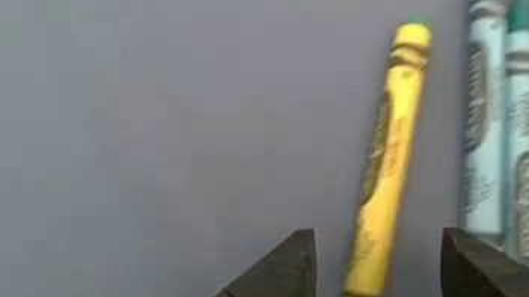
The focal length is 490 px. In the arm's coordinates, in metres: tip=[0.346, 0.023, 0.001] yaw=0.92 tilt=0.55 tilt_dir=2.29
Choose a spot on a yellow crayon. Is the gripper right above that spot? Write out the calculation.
Yellow crayon: pixel (385, 159)
Going straight down, the gripper lands at: (380, 254)
Gap right in the image: about 0.001 m
Gap up in the image: about 0.021 m
Image right, in the arm's axes = (cos(yaw), sin(yaw)) = (cos(0.92), sin(0.92)) = (0.606, 0.796)
Image up, in the arm's axes = (-sin(yaw), cos(yaw)) = (-0.796, 0.606)
Move = gap right * image right + gap up * image up = 0.001 * (0.606, 0.796) + 0.021 * (-0.796, 0.606) = (-0.016, 0.014) m
New position = tip + move = (0.346, 0.023) + (-0.016, 0.014) = (0.330, 0.037) m
Length of the move = sqrt((-0.016)^2 + 0.014^2) = 0.021 m
Lined up (within 0.02 m)? 0.021 >= 0.02, so no
